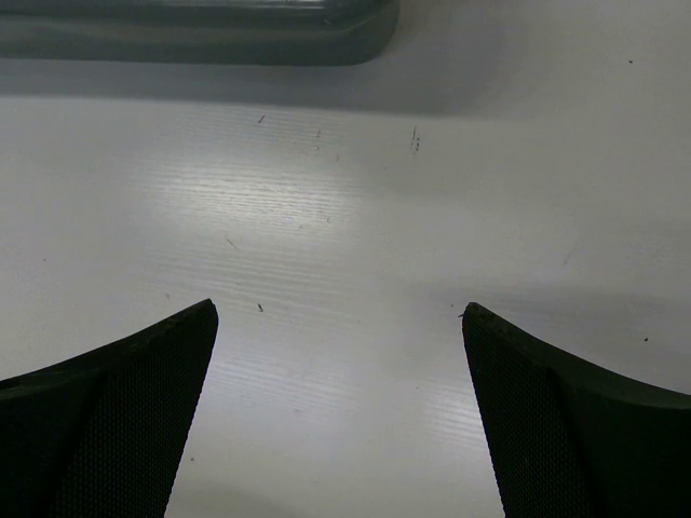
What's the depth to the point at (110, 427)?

86 millimetres

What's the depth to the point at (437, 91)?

295 millimetres

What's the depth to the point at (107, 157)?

345 millimetres

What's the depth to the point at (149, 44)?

310 millimetres

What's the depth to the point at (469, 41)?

288 millimetres

